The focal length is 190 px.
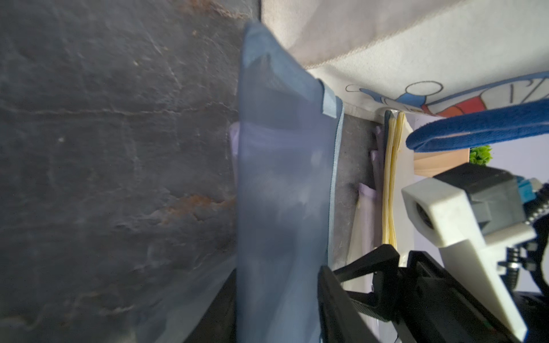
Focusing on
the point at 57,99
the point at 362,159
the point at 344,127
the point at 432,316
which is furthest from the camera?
the point at 362,159

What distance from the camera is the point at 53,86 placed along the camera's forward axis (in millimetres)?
67

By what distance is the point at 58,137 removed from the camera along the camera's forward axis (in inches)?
2.66

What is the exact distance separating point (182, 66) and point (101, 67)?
3.2 cm

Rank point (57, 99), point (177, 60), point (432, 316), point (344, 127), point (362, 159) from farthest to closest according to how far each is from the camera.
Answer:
point (362, 159), point (344, 127), point (432, 316), point (177, 60), point (57, 99)

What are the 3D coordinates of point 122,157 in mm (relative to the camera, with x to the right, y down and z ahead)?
(-65, -4, 81)

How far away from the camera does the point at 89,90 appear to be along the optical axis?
0.073 m

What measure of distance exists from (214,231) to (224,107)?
7.0 centimetres

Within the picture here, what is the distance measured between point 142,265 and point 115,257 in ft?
0.037

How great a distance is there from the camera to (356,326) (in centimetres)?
6.0

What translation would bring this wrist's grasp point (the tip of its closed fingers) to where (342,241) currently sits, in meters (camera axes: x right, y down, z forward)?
(0.084, 0.036, 0.148)

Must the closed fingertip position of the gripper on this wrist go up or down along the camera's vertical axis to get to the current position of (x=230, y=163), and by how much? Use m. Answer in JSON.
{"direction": "up", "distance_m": 0.053}

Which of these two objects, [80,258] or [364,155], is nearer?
[80,258]

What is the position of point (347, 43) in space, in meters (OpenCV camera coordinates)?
(0.039, -0.064, 0.105)

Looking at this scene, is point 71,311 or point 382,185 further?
point 382,185

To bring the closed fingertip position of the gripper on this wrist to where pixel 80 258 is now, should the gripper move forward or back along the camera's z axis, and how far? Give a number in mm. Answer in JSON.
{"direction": "back", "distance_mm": 23}

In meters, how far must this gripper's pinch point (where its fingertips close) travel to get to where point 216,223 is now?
0.045

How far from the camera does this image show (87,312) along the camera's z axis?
7.4cm

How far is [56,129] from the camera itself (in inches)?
2.65

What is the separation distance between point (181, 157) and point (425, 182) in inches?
5.63

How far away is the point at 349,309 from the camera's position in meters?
0.067

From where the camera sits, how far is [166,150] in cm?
9.3

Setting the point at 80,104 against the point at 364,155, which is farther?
the point at 364,155

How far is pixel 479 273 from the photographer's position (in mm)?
102

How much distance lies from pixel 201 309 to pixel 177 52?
0.130m

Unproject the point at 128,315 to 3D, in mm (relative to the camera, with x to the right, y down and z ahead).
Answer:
(-65, 60, 84)
